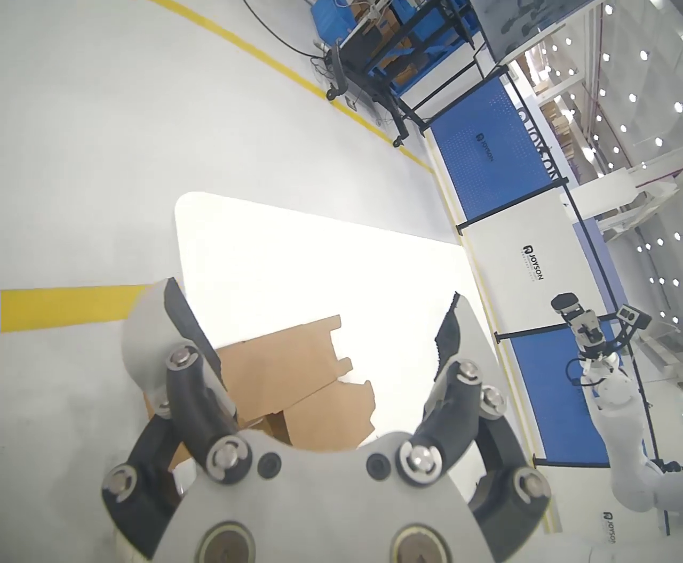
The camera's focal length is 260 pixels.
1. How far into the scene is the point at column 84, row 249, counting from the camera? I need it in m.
approx. 0.66 meters
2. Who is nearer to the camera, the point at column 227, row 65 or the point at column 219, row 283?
the point at column 219, row 283
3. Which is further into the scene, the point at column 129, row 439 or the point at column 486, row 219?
the point at column 486, row 219
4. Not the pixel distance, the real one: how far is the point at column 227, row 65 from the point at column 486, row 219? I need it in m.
approx. 3.08 meters
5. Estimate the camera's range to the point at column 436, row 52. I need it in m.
approx. 2.46 meters
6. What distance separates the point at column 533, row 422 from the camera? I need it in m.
approx. 2.74 meters
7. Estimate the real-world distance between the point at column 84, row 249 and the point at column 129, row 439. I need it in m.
approx. 0.52 meters
